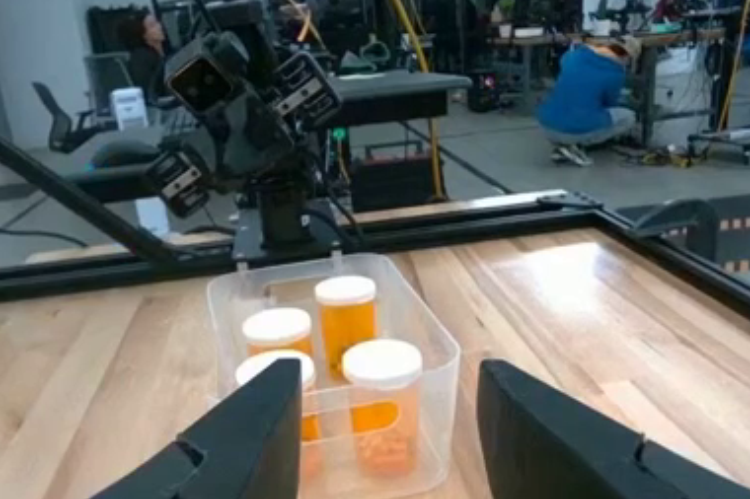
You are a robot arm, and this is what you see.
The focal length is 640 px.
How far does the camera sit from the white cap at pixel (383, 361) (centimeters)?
Looks like 35.3 centimeters.
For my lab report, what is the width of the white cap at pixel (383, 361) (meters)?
The white cap at pixel (383, 361): about 0.043 meters.
